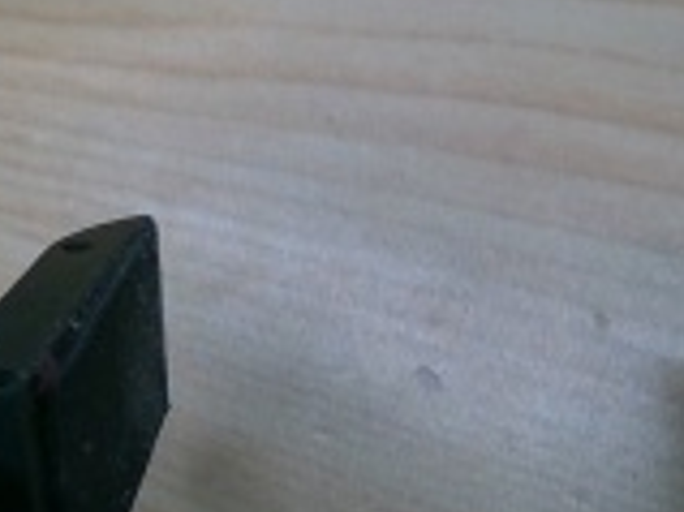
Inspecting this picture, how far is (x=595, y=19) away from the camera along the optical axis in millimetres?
139

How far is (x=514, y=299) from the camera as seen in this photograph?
0.12m

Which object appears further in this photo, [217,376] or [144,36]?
[144,36]

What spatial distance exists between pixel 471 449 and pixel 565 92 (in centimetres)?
5.4

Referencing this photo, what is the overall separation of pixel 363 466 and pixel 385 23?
0.225 feet

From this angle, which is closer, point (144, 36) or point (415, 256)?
point (415, 256)

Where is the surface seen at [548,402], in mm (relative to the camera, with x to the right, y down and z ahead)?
(25, 17, 111)

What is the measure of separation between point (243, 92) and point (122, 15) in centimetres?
2.7

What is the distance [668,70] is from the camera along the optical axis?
0.13m

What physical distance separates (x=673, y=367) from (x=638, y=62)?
0.155 ft

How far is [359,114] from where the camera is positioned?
0.14m

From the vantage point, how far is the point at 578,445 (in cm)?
10.8

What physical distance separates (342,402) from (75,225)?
46mm

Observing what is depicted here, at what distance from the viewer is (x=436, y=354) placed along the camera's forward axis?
11.6cm

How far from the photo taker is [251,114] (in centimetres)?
13.7

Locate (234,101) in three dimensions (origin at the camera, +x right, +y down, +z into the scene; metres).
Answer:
(-0.016, -0.023, 0.139)

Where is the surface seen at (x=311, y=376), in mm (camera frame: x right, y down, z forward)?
(-4, 15, 116)

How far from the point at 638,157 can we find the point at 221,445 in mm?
67

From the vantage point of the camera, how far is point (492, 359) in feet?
0.38

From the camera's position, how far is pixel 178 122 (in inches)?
5.42
